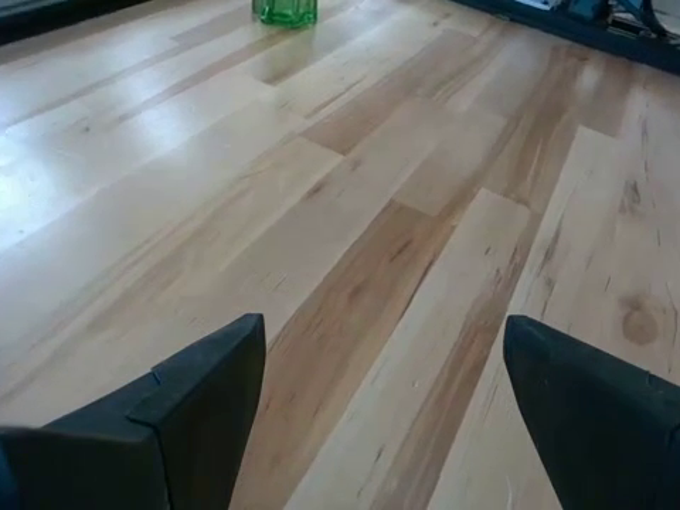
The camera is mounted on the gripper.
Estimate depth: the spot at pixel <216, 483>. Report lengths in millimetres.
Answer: 77 millimetres.
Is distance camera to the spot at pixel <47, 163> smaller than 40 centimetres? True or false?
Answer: True.
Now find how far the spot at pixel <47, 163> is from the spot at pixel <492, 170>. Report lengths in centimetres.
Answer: 28.8 centimetres.
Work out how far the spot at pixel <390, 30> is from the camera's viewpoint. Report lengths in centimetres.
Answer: 48.1 centimetres.
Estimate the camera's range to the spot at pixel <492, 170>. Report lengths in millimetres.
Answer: 327 millimetres.
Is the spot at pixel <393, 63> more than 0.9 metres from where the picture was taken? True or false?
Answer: False.
